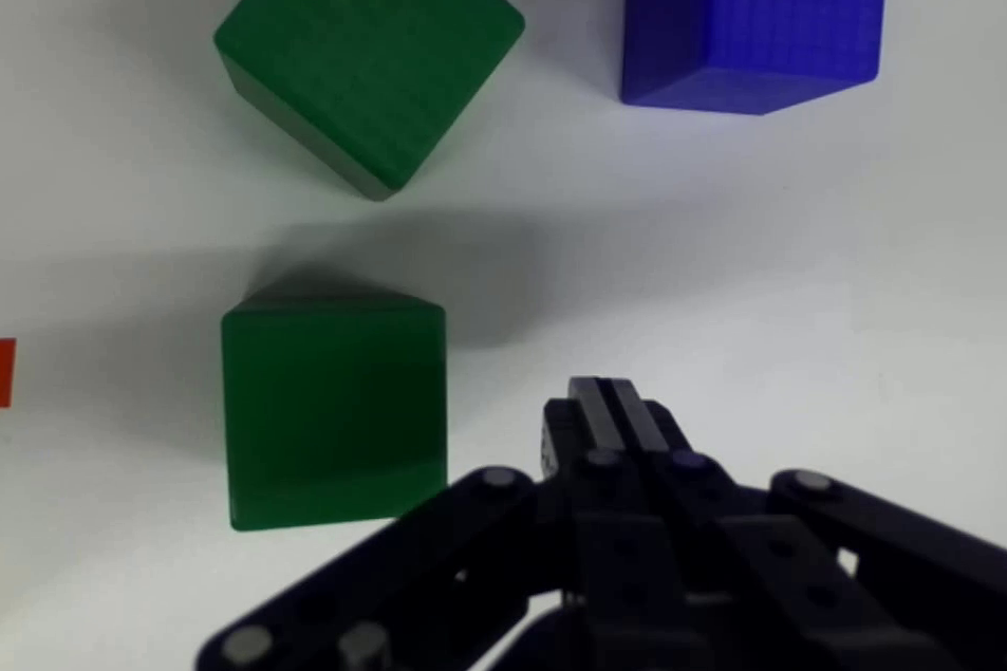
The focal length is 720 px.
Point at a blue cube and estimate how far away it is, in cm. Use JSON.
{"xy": [753, 29], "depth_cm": 17.5}
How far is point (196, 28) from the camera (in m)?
0.19
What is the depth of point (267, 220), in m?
0.20
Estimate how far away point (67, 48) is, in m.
0.19
